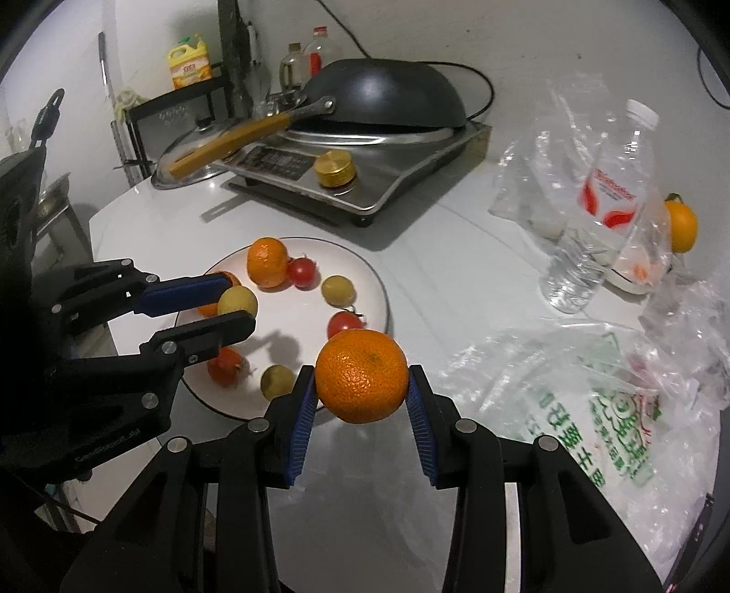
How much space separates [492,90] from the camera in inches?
15.81

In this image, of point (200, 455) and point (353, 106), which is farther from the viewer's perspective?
point (353, 106)

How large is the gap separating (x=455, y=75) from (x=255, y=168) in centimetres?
46.0

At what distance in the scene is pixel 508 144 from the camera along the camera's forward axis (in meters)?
0.46

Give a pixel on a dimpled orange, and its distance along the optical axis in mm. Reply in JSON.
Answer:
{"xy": [361, 376], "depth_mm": 99}

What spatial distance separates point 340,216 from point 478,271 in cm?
17.4

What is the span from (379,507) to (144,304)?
0.18 m

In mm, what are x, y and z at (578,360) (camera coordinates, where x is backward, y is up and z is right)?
(-181, -52, 184)

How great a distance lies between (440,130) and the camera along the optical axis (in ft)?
1.11

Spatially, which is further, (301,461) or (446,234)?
(446,234)

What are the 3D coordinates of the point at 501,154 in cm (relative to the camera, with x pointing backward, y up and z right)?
(-48.7, 30.7, 30.0)

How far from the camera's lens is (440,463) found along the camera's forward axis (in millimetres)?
66

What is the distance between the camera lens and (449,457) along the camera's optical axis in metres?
0.07

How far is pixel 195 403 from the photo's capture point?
183mm

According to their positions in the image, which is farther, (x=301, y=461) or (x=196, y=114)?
(x=196, y=114)

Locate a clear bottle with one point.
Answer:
[597, 204]

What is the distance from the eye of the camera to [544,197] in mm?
261

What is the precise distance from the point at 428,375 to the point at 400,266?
121 mm

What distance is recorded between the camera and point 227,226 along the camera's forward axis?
339 mm
